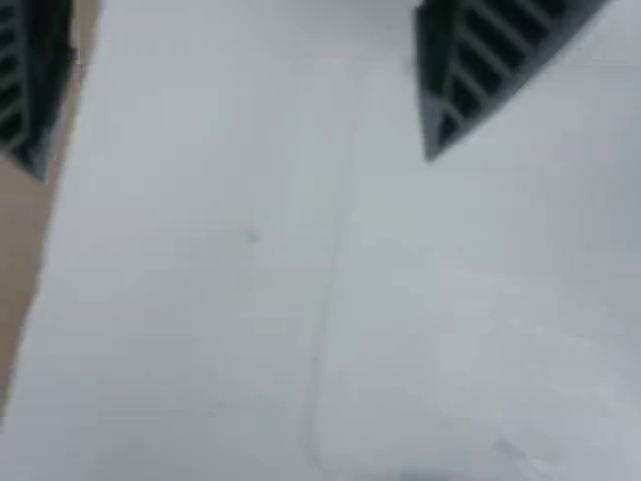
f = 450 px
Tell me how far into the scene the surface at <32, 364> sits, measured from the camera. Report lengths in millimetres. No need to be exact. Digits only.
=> 260
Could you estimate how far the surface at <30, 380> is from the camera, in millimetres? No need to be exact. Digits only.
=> 260
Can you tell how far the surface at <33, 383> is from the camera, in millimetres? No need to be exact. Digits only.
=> 260
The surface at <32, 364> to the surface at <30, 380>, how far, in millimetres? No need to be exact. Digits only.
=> 9
